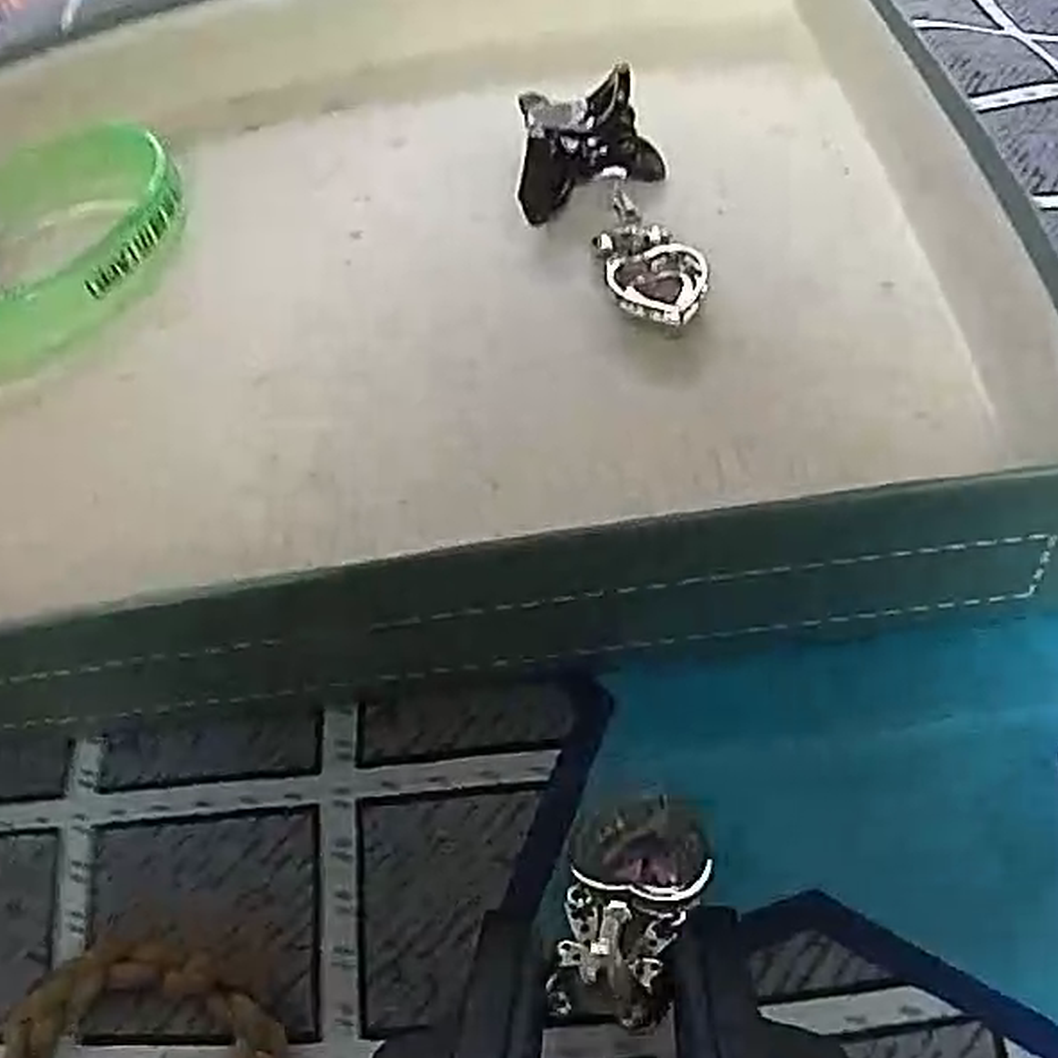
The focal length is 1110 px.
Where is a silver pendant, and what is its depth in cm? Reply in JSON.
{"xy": [643, 867], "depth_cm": 13.6}
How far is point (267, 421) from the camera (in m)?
0.191
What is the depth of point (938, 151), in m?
0.187
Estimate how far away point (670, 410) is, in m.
0.182
